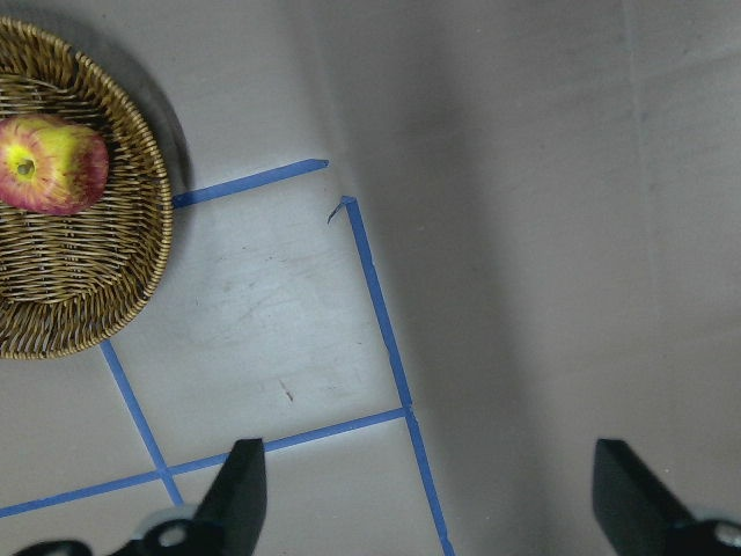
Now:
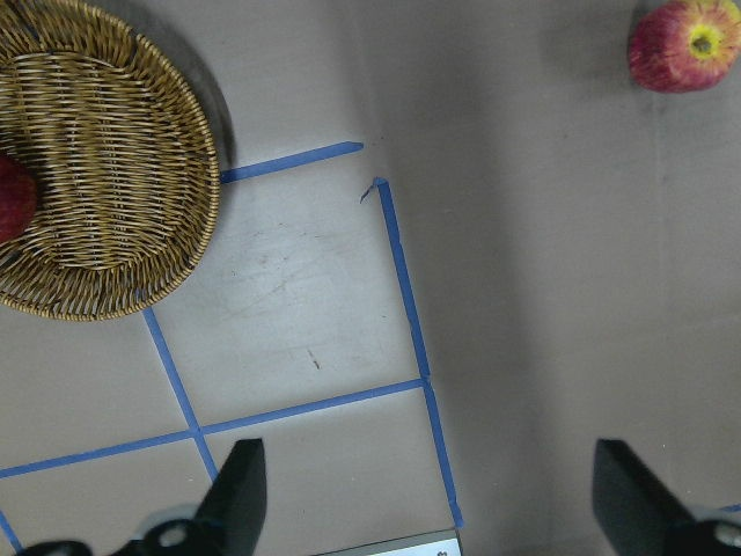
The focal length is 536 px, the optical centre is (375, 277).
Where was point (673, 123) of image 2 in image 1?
[657, 128]
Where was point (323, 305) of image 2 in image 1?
[294, 333]
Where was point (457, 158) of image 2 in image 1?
[429, 172]
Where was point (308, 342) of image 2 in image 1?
[279, 373]
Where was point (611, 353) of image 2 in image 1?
[604, 374]
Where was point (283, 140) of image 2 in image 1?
[242, 160]
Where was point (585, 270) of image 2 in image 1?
[571, 287]
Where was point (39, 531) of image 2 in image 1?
out of view
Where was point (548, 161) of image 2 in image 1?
[526, 173]
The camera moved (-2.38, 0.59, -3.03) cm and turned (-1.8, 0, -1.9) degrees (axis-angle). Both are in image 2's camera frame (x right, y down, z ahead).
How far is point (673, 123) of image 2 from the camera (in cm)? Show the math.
Match in image 1: (657, 128)
Lens distortion: small
Without the rotation = (657, 128) rotated by (1.8, 0, 1.9) degrees = (665, 119)
Parallax in x = 665 − 673 = -8 px, too small to triangulate
Depth ≈ 45.4 cm
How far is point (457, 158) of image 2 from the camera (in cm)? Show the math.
Match in image 1: (429, 172)
Lens distortion: small
Without the rotation = (429, 172) rotated by (1.8, 0, 1.9) degrees = (433, 156)
Parallax in x = 433 − 457 = -24 px
Pixels from centre = 433 − 375 = 58 px
Depth = (focal length × move right − pixels from centre × move ahead) ÷ parallax = (536 × (-2.38) − 58 × (-3.03)) ÷ (-24) = (-1275.68 − (-175.74)) ÷ (-24) = -1099.94 ÷ (-24) = 45.8 cm
